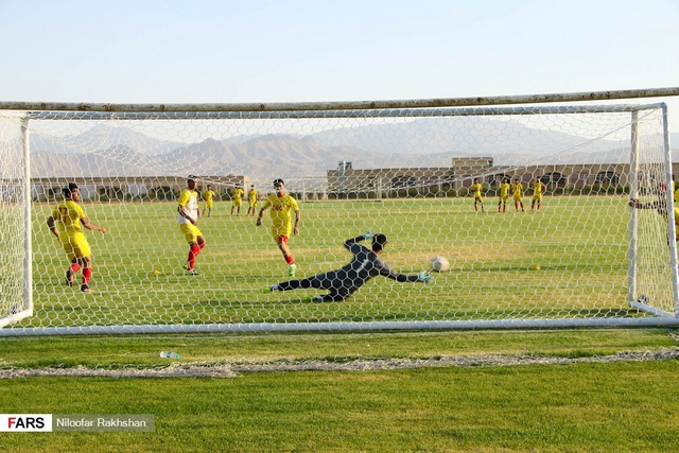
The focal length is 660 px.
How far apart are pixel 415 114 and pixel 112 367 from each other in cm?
380

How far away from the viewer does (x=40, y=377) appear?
5.60 metres

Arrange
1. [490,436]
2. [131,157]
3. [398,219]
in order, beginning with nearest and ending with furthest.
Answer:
[490,436] < [131,157] < [398,219]

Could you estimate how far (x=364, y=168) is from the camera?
359 inches

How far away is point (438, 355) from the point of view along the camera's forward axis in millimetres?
6004

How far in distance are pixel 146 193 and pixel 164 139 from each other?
14.7 ft

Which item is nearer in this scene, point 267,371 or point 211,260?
point 267,371

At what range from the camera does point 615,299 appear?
339 inches

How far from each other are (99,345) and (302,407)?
282cm

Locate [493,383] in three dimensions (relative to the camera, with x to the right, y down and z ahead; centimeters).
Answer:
(123, 125, 525)

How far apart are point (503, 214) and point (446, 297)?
17719 mm

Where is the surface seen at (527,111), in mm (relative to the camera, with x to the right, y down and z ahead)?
(1949, -1186, 6828)

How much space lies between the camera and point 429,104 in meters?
6.45

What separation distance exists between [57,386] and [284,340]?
2.23 meters

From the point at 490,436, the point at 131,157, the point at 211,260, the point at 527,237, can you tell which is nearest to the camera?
the point at 490,436

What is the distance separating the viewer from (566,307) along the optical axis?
823 centimetres

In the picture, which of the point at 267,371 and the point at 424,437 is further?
the point at 267,371

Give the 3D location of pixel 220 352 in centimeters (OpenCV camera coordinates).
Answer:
(-115, 121, 634)

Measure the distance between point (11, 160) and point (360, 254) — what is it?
4.27m

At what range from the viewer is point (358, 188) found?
33.5 ft

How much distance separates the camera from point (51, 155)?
27.3 ft

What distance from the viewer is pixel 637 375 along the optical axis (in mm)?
5391
